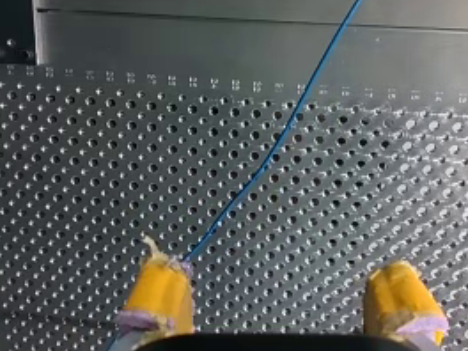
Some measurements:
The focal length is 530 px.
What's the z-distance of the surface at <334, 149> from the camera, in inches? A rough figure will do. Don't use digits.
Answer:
Nineteen inches.
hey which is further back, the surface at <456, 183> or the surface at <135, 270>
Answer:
The surface at <135, 270>.
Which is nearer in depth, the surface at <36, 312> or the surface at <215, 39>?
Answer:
The surface at <215, 39>.
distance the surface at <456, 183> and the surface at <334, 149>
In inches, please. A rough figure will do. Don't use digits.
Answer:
Four inches.
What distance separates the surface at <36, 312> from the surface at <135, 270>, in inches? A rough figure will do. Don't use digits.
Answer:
Five inches.
